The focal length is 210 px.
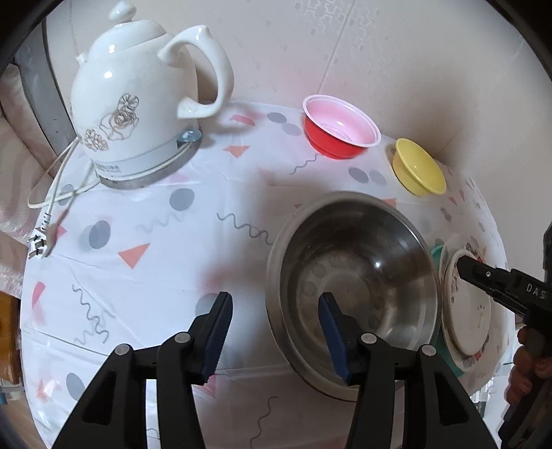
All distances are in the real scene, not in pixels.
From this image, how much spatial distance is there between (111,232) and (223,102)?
0.544 ft

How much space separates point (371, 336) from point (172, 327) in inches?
5.89

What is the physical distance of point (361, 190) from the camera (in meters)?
0.254

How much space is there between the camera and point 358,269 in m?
0.206

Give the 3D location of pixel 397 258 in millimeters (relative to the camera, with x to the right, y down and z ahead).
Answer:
(128, 18, 193)

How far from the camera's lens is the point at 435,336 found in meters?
0.138

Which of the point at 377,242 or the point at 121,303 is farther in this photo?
the point at 377,242

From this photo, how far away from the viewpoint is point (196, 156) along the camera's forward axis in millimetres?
226

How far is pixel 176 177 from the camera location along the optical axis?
209mm

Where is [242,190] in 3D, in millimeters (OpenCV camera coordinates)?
(-34, -52, 216)

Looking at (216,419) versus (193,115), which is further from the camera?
(193,115)

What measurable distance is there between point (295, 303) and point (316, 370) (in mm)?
70

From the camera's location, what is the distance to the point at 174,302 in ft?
0.522

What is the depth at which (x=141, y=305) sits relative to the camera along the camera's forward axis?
15.1 cm

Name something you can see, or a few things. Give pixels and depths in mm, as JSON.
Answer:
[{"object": "patterned tablecloth", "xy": [145, 221], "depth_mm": 182}, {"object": "red bowl", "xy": [340, 126], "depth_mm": 288}, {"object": "white kettle", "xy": [138, 97], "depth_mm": 116}, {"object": "yellow bowl", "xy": [419, 166], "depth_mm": 306}, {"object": "steel bowl", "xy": [352, 287], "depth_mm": 197}]

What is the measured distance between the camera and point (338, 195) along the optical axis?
0.174 meters

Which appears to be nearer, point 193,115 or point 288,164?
point 193,115

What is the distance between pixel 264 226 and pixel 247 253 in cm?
3.3
